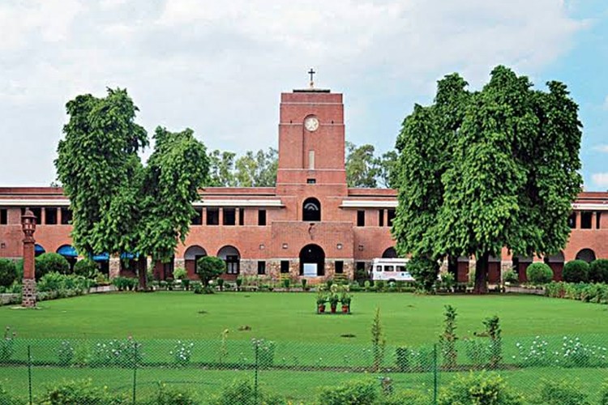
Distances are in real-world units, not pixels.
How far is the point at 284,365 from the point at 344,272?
39433 mm

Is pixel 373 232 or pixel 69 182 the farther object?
pixel 373 232

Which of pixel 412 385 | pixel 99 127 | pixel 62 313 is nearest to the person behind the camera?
pixel 412 385

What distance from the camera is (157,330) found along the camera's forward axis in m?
21.6

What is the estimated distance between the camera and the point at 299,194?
58.3 m

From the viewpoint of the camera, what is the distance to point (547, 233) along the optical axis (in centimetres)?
4103

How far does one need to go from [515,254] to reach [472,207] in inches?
147

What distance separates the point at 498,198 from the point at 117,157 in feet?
63.5

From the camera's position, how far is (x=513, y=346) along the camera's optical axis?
16578 millimetres

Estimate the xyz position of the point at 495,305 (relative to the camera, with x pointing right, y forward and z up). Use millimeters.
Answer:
(7776, 33625, -4192)

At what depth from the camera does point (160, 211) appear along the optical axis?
140 feet

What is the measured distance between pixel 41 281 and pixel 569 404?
30.4 m

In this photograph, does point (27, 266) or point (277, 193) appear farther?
point (277, 193)

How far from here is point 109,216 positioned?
135 ft

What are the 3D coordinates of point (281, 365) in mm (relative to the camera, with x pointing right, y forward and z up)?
(-420, 15609, -3075)

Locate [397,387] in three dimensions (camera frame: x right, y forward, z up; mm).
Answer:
(1451, 12852, -2871)

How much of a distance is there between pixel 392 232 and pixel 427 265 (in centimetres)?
323

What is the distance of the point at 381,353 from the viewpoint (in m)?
14.9

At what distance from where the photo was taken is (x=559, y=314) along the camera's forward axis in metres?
28.4

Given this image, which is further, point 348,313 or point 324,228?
point 324,228

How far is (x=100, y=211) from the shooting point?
1657 inches

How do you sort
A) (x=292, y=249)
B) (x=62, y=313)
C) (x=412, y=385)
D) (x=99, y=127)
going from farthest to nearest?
(x=292, y=249) > (x=99, y=127) > (x=62, y=313) > (x=412, y=385)

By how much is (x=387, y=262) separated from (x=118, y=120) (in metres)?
19.9
